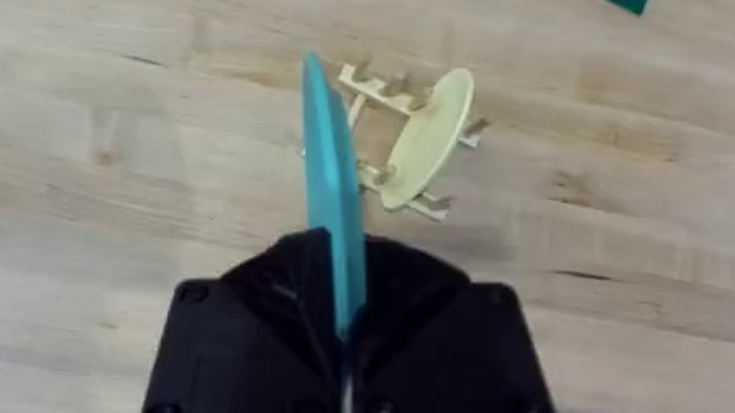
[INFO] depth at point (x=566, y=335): 51.2 centimeters
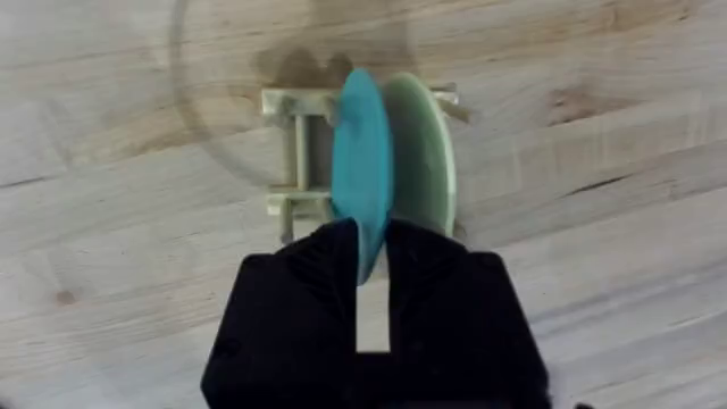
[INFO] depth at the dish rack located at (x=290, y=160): 28.3 centimeters
